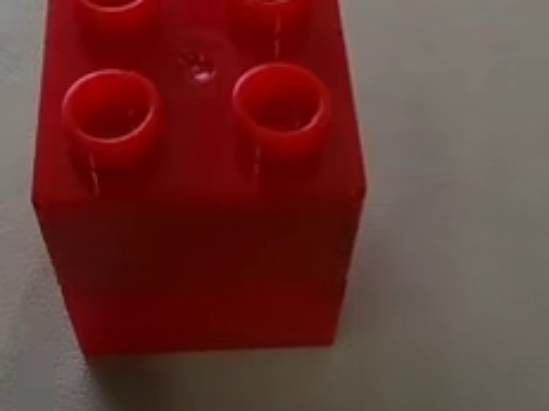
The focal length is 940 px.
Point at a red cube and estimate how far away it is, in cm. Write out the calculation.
Location: (198, 167)
Edges: (37, 155), (360, 145)
Apparent size = √((360 - 37)² + (155 - 145)²) = 323 px
Actual size ≈ 3.3 cm
Depth = focal length × actual size / apparent size = 940 × 3.3 / 323 = 9.6 cm
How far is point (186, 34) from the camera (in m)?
0.104
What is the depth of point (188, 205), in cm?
9.3
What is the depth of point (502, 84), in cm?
13.2
